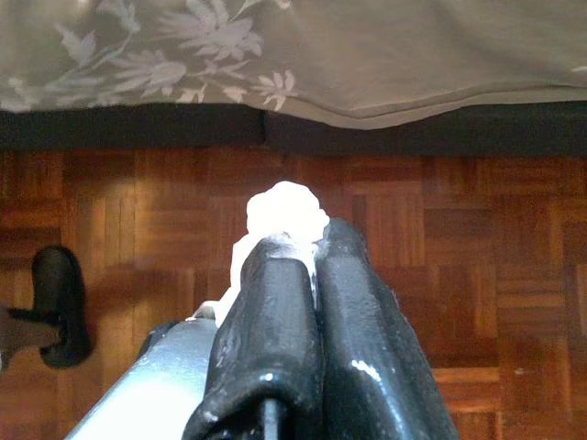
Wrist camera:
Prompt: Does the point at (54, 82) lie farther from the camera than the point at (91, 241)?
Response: No.

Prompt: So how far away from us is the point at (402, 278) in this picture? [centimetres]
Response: Roughly 72.2 centimetres.

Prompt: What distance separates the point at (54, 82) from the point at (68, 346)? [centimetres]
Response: Roughly 49.7 centimetres.

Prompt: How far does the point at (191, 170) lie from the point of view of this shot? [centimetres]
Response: Roughly 69.7 centimetres.

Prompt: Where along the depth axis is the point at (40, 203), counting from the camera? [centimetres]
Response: Roughly 68.2 centimetres.

